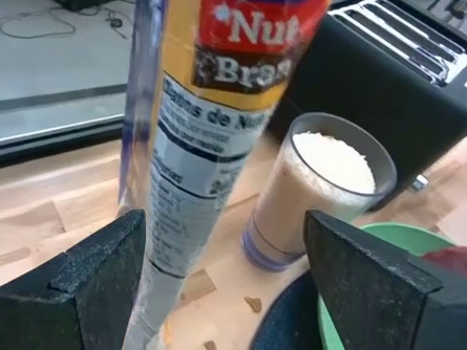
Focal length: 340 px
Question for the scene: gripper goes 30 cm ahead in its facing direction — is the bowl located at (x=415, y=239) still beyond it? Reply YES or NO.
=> NO
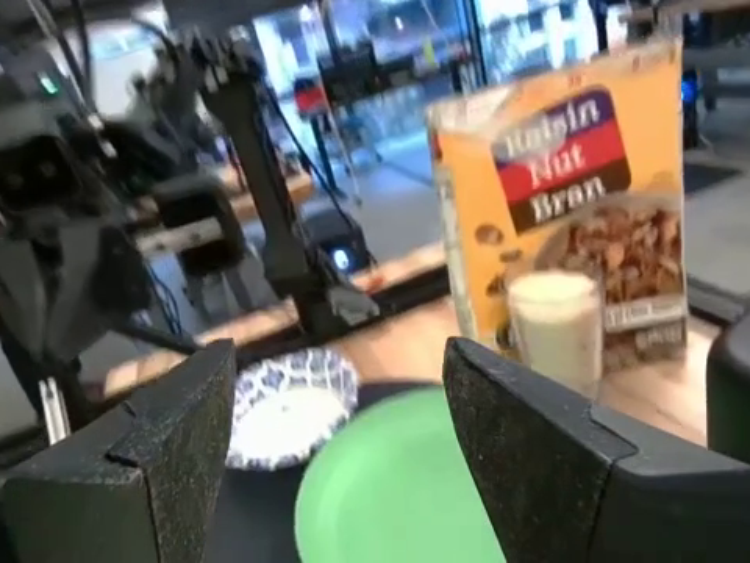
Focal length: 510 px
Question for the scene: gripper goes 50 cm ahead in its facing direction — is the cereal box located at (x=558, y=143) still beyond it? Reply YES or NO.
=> NO
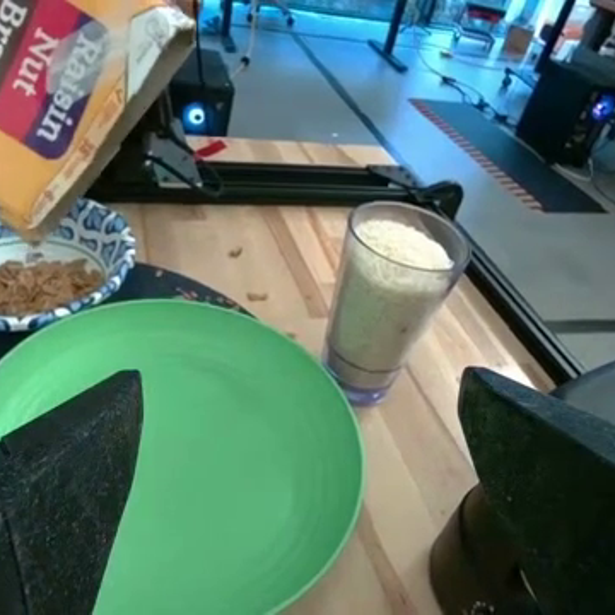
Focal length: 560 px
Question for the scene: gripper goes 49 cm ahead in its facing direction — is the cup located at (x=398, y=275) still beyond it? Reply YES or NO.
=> NO
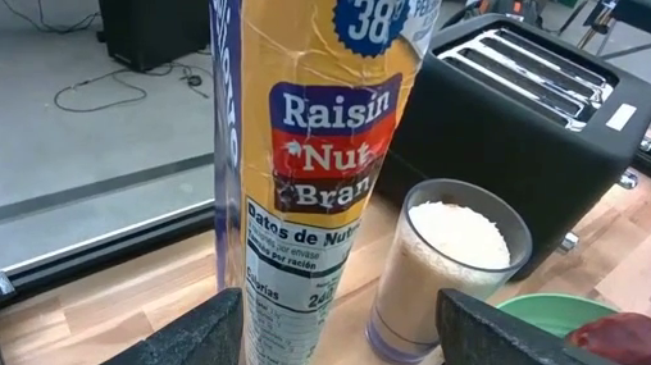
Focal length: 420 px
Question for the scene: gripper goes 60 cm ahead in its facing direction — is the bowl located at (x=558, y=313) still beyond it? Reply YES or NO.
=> NO
